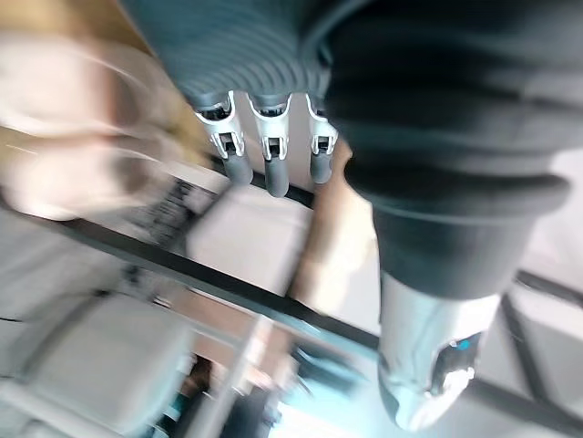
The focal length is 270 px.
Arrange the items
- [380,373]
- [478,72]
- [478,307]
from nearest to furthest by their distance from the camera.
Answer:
[478,72] < [478,307] < [380,373]

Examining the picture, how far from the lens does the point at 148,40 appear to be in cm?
6.3

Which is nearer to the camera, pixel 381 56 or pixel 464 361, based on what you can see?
pixel 381 56

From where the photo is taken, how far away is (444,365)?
71mm

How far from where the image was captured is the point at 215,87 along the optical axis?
0.251ft

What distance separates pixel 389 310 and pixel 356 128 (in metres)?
0.050

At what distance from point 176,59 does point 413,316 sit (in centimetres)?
8.5

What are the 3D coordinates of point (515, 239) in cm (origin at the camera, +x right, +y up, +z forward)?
(4.0, -0.2, 5.1)

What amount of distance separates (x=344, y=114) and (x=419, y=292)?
0.145 ft

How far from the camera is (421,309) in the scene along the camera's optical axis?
68 mm

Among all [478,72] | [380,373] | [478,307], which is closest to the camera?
[478,72]

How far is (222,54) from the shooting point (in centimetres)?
6.1

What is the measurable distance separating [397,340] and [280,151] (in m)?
0.112

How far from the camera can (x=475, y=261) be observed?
0.055 metres

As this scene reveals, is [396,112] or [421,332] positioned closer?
[396,112]

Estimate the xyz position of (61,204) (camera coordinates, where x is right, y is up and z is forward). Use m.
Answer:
(-0.297, 0.026, 0.342)

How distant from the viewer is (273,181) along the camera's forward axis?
0.172m

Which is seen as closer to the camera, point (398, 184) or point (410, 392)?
point (398, 184)

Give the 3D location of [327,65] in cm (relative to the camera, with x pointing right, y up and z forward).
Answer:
(0.6, 3.2, 5.5)

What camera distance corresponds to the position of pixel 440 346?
7.0 cm

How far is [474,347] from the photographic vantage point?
0.223 feet

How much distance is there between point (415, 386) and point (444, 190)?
0.193 feet

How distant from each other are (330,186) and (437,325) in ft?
0.706
